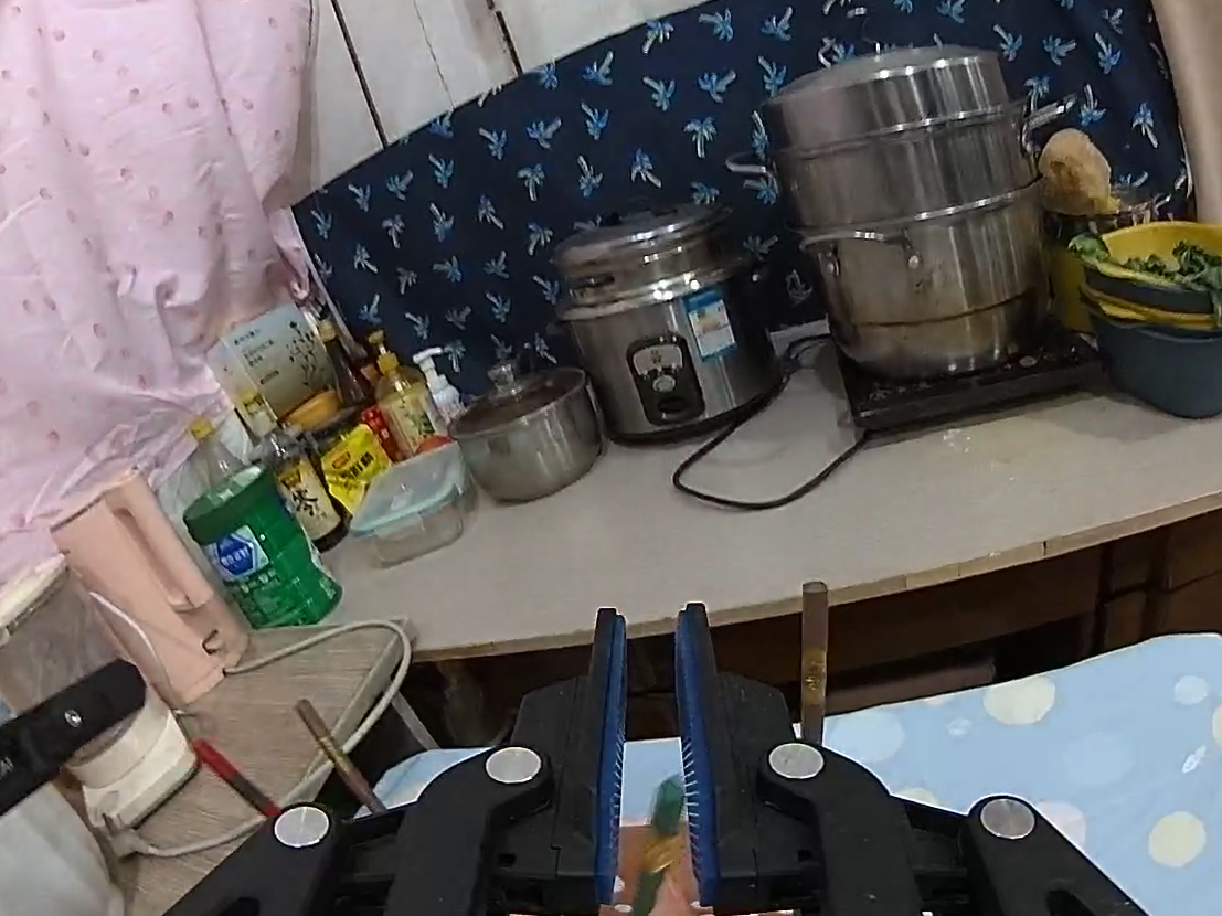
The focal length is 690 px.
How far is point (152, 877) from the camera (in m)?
0.358
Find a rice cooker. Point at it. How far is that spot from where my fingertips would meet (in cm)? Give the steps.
Where the fingertips would meet: at (653, 651), depth ≈ 12.9 cm
Rice cooker: at (665, 320), depth ≈ 75.6 cm
Forward = object depth - fingertip depth = 75.6 - 12.9 = 62.7 cm
Right of the fingertips ≈ 1.8 cm
Down from the fingertips ≈ -19.5 cm
Straight-line distance = √(forward² + right² + down²) = √(62.7² + 1.8² + (-19.5)²) = 65.7 cm
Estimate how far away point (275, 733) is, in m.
0.502
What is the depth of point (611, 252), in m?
0.746
